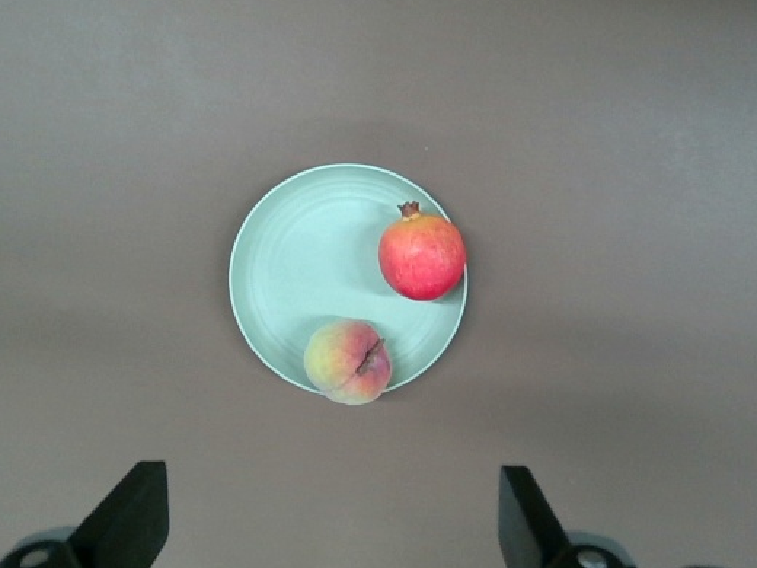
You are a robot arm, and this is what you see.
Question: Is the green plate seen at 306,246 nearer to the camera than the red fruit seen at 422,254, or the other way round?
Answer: red fruit

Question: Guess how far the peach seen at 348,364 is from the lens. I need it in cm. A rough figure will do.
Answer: 50

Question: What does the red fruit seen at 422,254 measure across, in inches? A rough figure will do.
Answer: 3

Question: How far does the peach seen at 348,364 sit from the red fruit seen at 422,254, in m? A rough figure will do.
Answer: 0.12

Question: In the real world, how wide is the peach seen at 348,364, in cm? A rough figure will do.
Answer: 8

